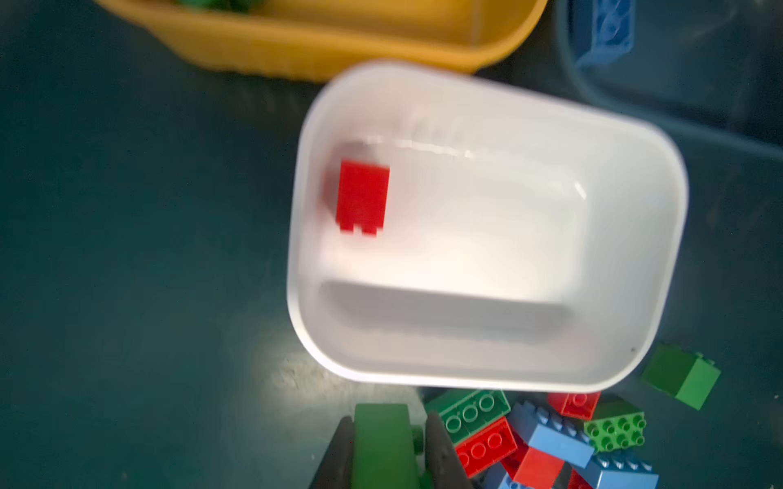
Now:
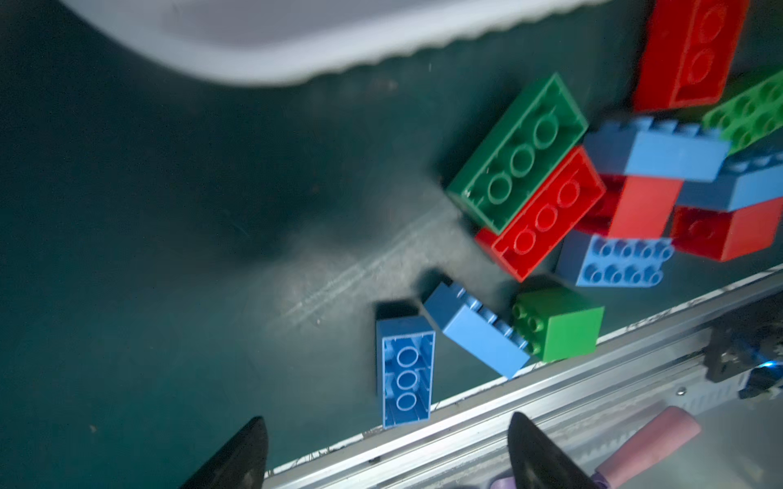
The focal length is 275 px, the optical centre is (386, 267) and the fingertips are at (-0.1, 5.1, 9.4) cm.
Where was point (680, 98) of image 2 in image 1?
[567, 411]
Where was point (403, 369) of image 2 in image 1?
out of view
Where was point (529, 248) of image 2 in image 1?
[465, 464]
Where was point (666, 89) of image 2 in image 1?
[560, 402]
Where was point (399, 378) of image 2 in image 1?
out of view
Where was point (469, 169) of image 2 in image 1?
[440, 404]
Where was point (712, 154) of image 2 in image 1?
[583, 451]
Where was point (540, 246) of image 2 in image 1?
[471, 467]
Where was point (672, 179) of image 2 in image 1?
[558, 458]
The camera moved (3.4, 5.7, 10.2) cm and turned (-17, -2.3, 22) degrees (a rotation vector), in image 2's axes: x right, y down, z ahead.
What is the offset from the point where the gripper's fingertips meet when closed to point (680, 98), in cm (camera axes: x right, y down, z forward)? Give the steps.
Match in image 1: (567, 411)
Lens distortion: small, but non-square pixels can throw off triangulation
Estimated depth ~ 14.2 cm
Right of the camera ~ 15.2 cm
Down from the camera ~ -8.3 cm
Offset = (right, down, depth) - fingertips = (15.2, -8.3, 14.2) - (-0.1, 5.1, 9.4) = (15.3, -13.4, 4.8) cm
If I closed now, would that point be between the fingertips? no
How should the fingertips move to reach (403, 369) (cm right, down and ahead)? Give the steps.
Match in image 1: out of view, so can't triangulate
Estimated depth ~ 16.4 cm
Right of the camera ~ 1.0 cm
Down from the camera ~ 5.7 cm
Offset = (right, down, depth) - fingertips = (1.0, 5.7, 16.4) - (-0.1, 5.1, 9.4) = (1.1, 0.6, 7.0) cm
If I closed now, would that point be between the fingertips? no
